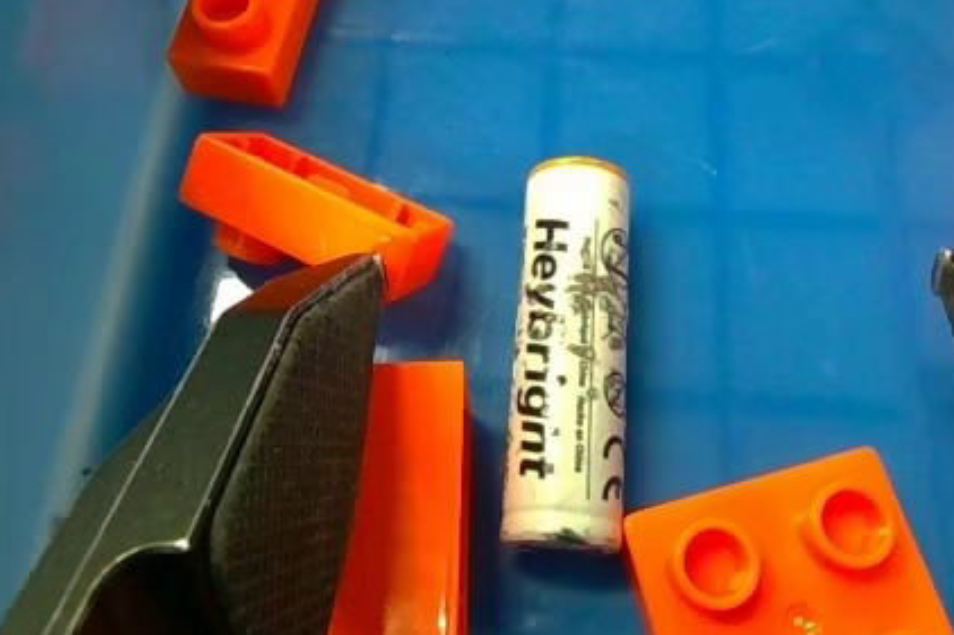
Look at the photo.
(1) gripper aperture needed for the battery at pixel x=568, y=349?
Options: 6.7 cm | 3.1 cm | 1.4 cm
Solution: 1.4 cm
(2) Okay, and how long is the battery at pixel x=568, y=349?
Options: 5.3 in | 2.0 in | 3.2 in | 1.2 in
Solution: 2.0 in
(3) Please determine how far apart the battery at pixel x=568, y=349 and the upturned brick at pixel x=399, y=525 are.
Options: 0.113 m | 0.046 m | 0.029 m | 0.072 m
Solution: 0.029 m
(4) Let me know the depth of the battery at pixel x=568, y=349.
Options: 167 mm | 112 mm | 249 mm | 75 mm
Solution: 112 mm
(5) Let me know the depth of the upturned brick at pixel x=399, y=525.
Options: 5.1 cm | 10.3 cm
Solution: 10.3 cm
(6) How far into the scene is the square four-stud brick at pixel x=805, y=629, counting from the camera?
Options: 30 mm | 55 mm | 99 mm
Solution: 99 mm
